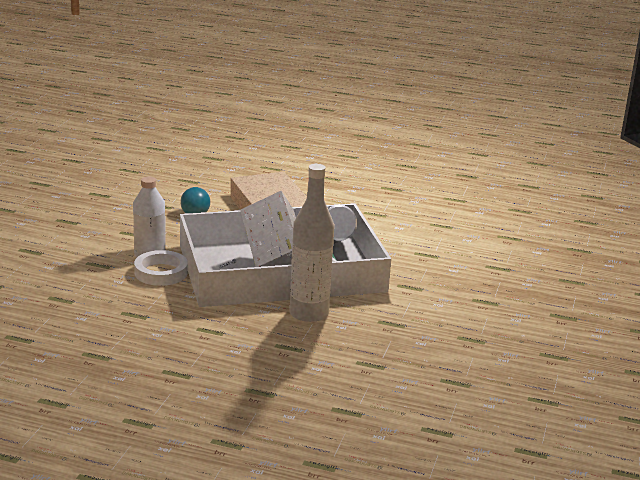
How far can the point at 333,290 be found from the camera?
2.238 m

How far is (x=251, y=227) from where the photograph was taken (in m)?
2.275

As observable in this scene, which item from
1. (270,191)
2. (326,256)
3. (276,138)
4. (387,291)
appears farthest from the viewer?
(276,138)

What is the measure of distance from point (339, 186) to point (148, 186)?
0.591 metres

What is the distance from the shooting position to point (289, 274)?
219.7 cm

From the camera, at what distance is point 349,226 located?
233.6 cm

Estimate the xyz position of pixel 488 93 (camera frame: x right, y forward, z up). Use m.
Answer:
(0.501, 3.393, 0.436)

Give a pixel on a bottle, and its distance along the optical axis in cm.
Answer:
(312,253), 208.8 cm

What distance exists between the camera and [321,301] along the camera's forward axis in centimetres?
214.1

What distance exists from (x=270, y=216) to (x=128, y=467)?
69.2cm

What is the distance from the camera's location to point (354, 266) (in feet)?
7.302

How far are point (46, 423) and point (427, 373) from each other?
2.159 feet

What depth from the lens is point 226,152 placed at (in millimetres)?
2879

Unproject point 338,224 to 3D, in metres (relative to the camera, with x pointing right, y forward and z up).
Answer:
(0.038, 2.332, 0.032)

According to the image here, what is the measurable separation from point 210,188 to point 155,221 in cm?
39.1

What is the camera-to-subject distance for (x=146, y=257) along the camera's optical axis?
2.302 meters

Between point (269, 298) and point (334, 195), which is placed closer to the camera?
point (269, 298)

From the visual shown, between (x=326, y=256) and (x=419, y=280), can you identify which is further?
(x=419, y=280)
